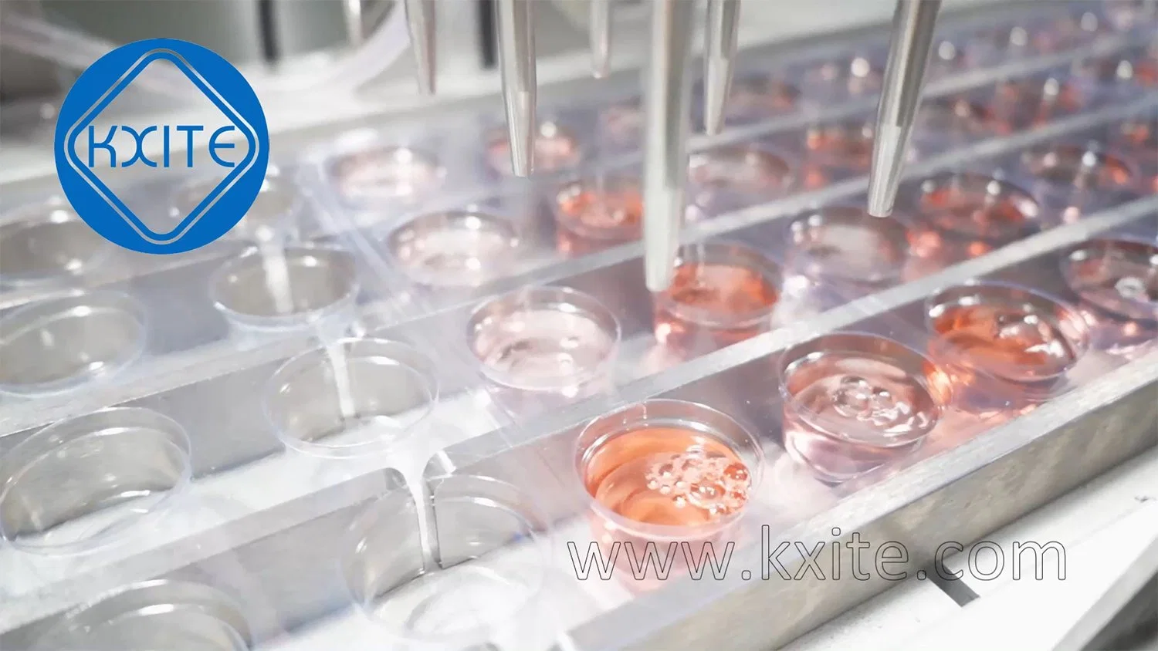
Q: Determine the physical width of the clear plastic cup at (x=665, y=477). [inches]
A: 1.3 in
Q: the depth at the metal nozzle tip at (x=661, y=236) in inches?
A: 8.0 in
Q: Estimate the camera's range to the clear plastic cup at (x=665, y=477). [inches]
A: 10.4 in
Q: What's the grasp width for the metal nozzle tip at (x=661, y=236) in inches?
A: 0.2 in
